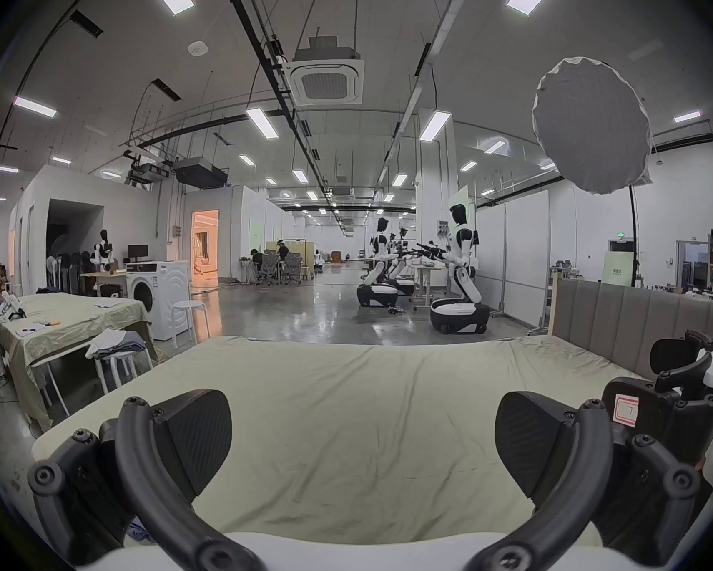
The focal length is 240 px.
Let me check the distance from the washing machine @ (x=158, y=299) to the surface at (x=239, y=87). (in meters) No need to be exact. 5.5 m
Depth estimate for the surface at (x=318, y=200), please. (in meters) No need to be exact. 8.5 m
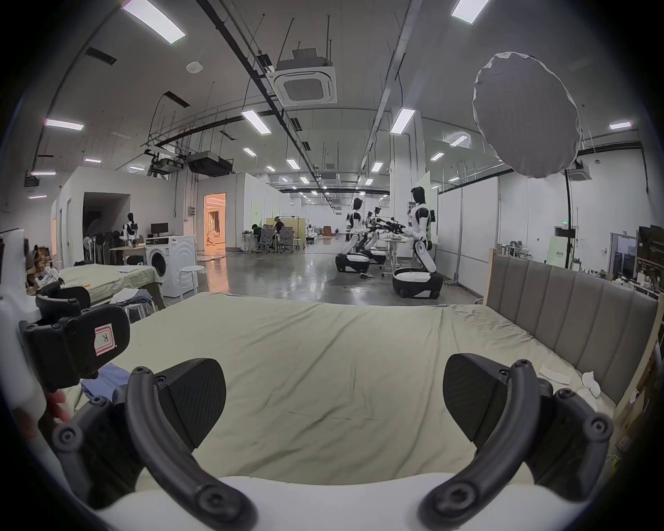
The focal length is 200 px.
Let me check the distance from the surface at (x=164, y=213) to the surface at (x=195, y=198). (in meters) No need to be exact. 1.6 m
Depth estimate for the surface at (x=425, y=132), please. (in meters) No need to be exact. 5.8 m
